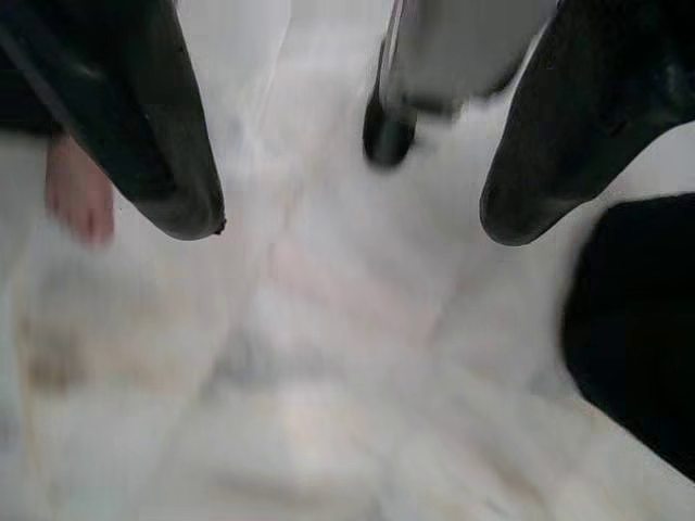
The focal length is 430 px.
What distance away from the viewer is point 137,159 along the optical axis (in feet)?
0.213

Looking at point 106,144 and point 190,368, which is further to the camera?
point 190,368

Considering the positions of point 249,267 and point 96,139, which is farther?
point 249,267

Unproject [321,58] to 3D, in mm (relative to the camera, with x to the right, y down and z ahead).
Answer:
(-35, -282, 582)

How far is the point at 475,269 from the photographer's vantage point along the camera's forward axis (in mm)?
640

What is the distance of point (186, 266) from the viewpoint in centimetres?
62.5

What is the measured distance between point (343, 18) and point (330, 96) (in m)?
0.104

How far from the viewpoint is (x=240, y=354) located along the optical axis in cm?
63.7

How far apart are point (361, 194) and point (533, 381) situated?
39.2cm

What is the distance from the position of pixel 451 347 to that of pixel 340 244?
0.226 meters

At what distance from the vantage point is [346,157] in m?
0.608

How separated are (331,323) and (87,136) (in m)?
0.585

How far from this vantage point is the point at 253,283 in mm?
630

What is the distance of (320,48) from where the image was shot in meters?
0.581

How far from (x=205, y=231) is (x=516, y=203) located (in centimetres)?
6.8

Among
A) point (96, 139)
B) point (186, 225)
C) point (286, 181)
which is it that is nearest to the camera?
point (96, 139)

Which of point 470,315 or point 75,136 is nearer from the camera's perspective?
point 75,136

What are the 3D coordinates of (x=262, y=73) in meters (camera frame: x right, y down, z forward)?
(-0.114, -0.260, 0.577)

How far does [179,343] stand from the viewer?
631 millimetres

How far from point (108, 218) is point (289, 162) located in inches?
10.34

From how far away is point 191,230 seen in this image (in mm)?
95

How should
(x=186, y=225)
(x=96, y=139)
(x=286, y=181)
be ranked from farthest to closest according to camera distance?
(x=286, y=181), (x=186, y=225), (x=96, y=139)

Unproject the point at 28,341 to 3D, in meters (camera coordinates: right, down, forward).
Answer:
(-0.459, 0.106, 0.620)
